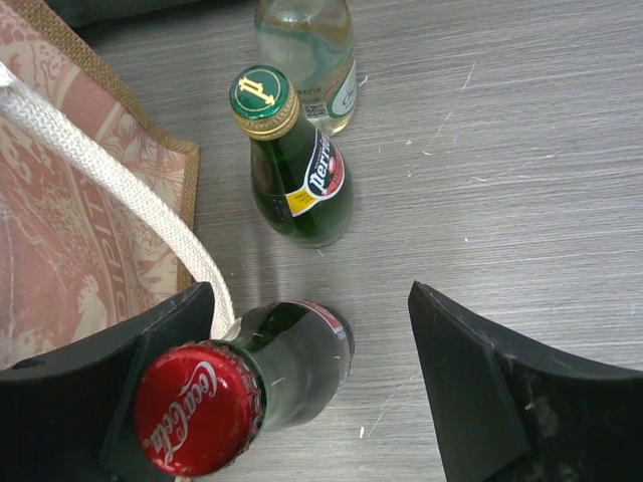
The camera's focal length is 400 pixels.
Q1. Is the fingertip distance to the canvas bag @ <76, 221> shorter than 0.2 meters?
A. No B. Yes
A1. B

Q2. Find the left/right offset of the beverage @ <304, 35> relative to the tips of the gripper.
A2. left: 0.005 meters

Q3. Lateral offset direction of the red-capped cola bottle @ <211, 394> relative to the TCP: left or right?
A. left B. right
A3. A

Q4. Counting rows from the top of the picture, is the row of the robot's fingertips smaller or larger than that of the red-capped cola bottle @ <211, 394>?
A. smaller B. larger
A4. A

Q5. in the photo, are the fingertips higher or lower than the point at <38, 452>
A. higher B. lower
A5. A

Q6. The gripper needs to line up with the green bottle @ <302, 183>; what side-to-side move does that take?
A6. left: 0.005 meters

